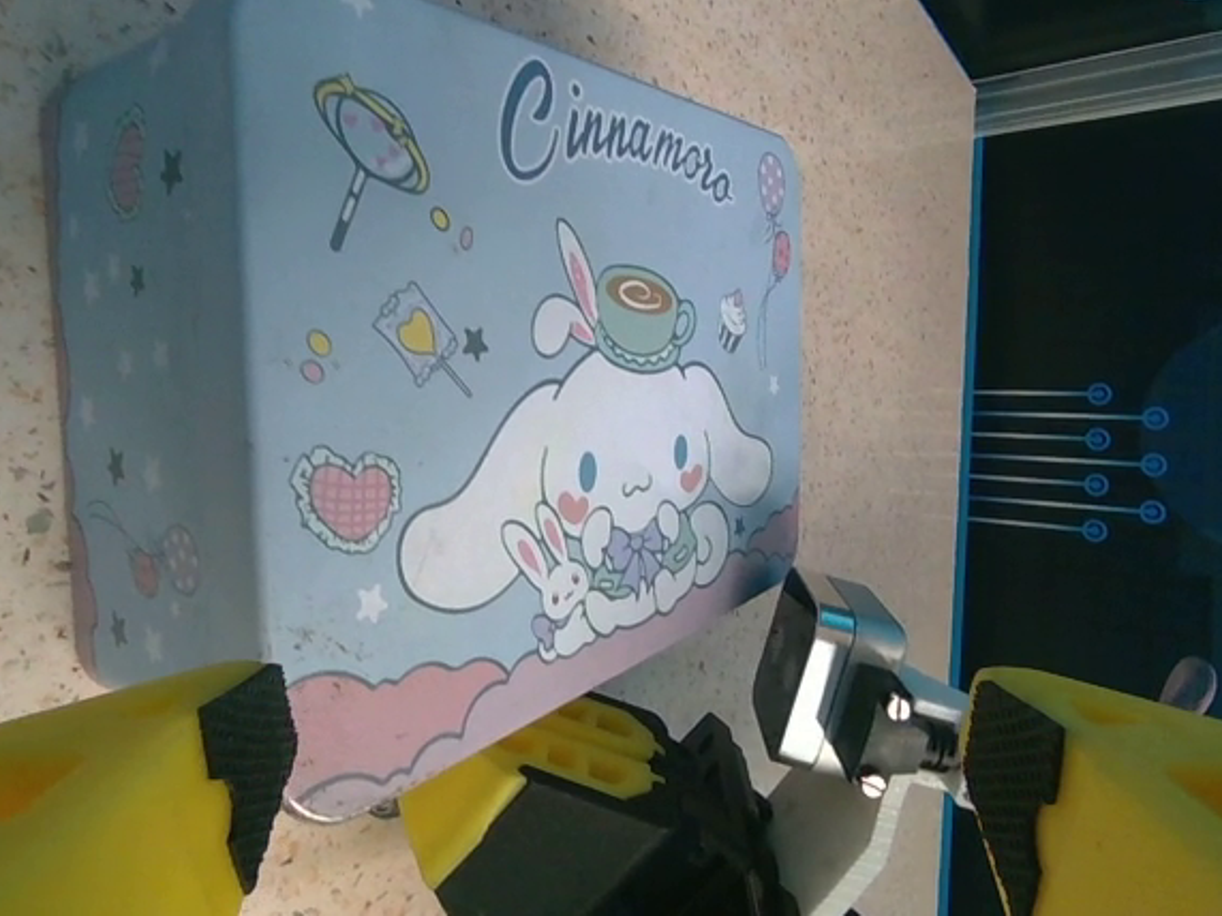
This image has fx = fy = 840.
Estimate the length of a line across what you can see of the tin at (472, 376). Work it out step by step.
True size ~ 17.6 cm
Edge pixels: (65, 403), (799, 356)
Size in the image = sqrt((799 - 65)**2 + (403 - 356)**2) = 736 px
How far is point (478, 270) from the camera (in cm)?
14.1
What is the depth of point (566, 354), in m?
0.160
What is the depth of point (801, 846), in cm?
21.0
